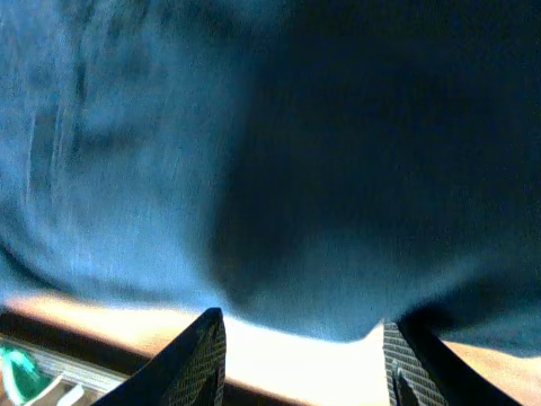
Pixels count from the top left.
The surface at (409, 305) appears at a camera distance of 0.114 m.
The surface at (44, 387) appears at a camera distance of 0.309 m.
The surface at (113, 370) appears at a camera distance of 0.297 m.
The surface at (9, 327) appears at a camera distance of 0.309 m.
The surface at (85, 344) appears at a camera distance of 0.295 m.
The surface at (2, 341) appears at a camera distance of 0.308 m.
